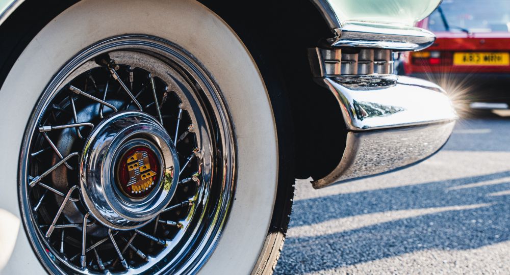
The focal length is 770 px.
<question>Work out how far the ribbed chrome trim is from the camera's viewpoint.
(A) 1.33 m
(B) 0.82 m
(C) 2.14 m
(D) 0.51 m</question>
<answer>A</answer>
<question>Work out how far the crest emblem badge is from the camera's viewpoint.
(A) 1.84 m
(B) 0.42 m
(C) 1.13 m
(D) 0.69 m</question>
<answer>C</answer>
<question>Work out how far the chrome bumper guard at [381, 115] is from the camera's viewpoint.
(A) 0.62 m
(B) 1.31 m</question>
<answer>B</answer>
<question>Work out how far the wheel center cap at [128, 170] is from the camera's viewpoint.
(A) 1.11 m
(B) 0.59 m</question>
<answer>A</answer>
<question>Work out how far the wire spoke at [83, 241] is from the camera's viewpoint.
(A) 0.54 m
(B) 1.10 m</question>
<answer>B</answer>
<question>Hey, how wide's the wheel center cap at [128, 170]?
(A) 0.17 m
(B) 0.09 m</question>
<answer>A</answer>
